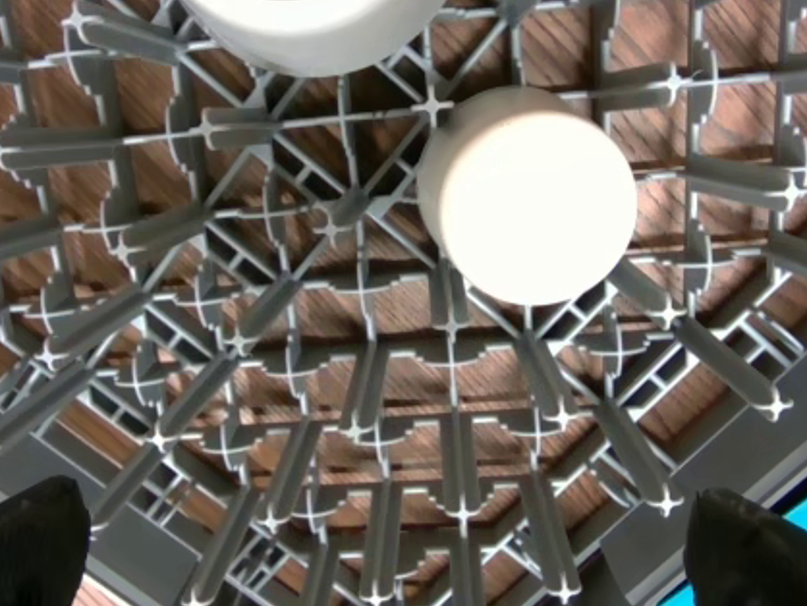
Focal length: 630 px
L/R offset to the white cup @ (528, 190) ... right: 4.0 cm
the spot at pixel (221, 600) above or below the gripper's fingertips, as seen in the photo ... below
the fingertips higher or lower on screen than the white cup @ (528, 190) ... lower
